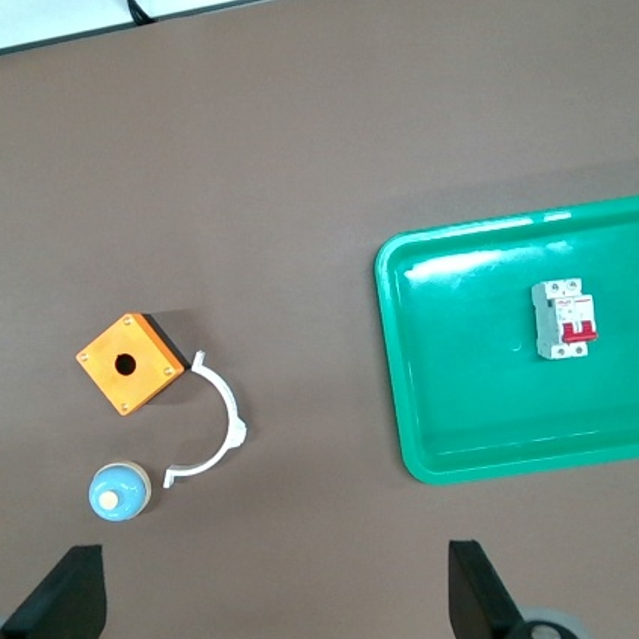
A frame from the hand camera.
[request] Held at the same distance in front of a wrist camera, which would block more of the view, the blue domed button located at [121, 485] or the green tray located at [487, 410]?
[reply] The green tray
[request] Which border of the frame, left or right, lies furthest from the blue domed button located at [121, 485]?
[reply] Right
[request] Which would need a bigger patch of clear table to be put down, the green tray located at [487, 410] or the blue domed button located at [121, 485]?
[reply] The green tray
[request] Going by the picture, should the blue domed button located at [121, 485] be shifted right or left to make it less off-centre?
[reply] Right
